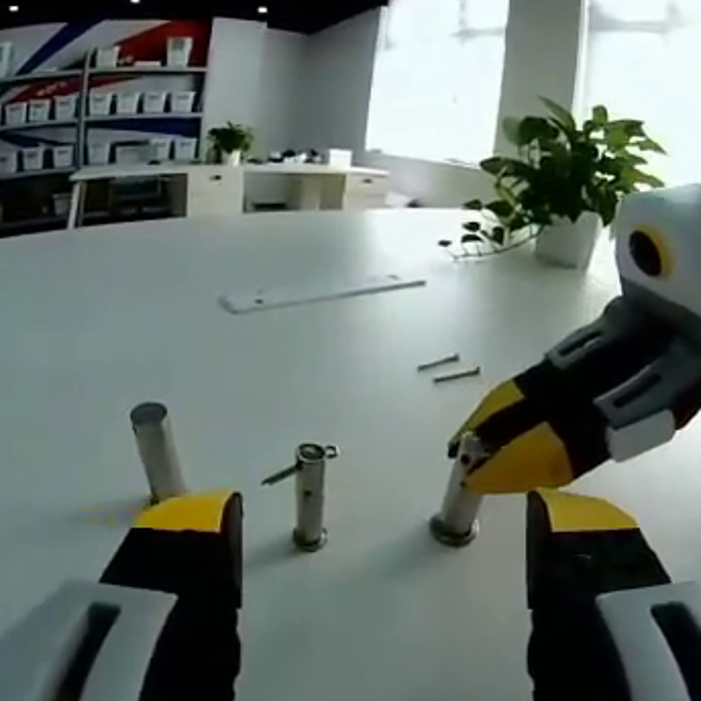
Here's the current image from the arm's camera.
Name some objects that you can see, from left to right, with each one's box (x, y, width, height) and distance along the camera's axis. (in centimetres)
- white desk: [67, 163, 322, 65]; 266.1 cm
- white storage box: [88, 92, 24, 24]; 384.1 cm
- white storage box: [116, 92, 25, 24]; 401.3 cm
- white storage box: [165, 37, 29, 30]; 414.5 cm
- green potted plant: [208, 122, 47, 43]; 306.7 cm
- green potted plant: [461, 98, 203, 169]; 76.2 cm

